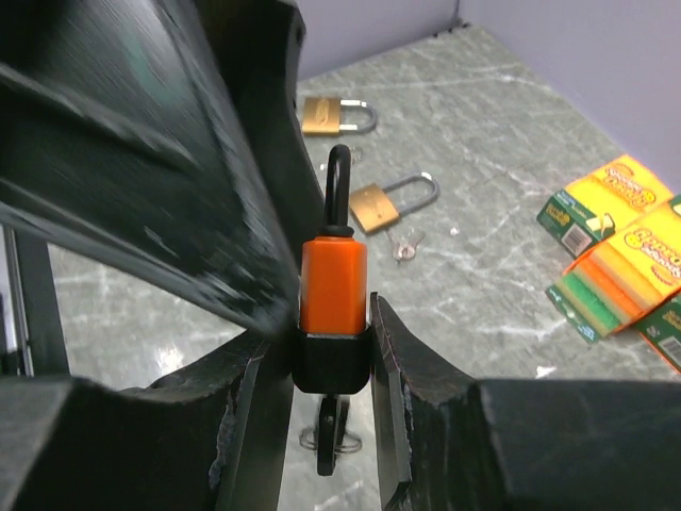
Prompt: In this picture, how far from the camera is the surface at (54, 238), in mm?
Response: 77 mm

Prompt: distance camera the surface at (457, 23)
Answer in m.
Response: 0.725 m

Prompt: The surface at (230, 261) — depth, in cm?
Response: 8.1 cm

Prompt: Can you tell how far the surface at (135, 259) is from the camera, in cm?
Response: 8.1 cm

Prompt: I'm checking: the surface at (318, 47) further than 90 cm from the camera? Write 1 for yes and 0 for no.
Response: 0

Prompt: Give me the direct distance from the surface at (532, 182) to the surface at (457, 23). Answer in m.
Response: 0.373 m

